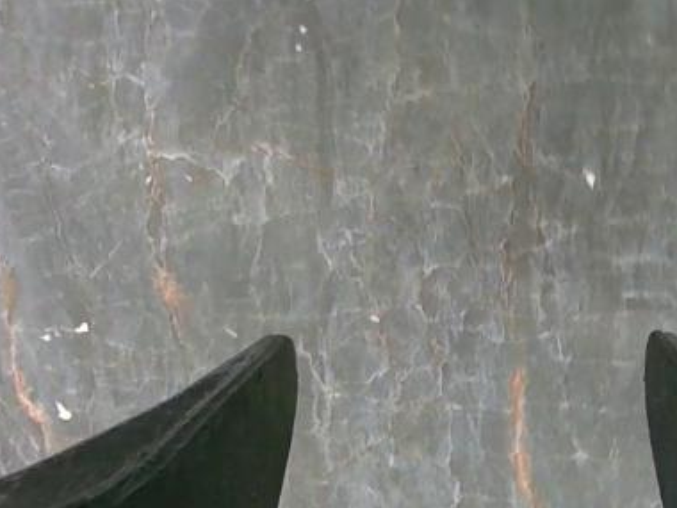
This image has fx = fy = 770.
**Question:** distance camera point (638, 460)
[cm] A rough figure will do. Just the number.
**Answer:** 28

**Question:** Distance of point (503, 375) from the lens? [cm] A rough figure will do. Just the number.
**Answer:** 30

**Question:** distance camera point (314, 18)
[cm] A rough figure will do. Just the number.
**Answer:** 32

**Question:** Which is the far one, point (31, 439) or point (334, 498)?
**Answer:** point (31, 439)

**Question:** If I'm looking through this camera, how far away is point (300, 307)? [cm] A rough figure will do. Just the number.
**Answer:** 34

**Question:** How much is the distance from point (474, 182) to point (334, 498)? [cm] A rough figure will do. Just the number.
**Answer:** 16

